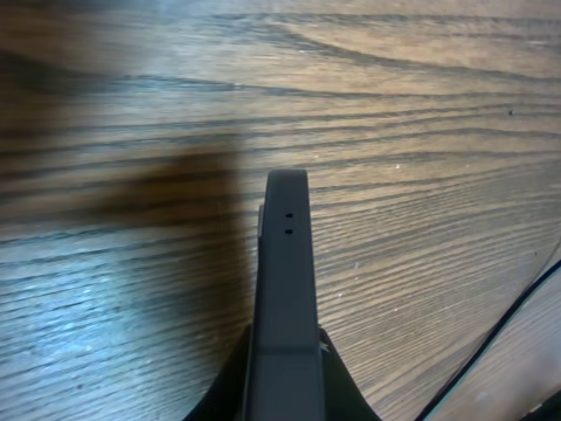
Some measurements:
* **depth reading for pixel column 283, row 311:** 6.9 cm
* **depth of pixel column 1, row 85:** 7.3 cm
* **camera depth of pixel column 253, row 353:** 6.3 cm
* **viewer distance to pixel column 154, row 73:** 8.5 cm
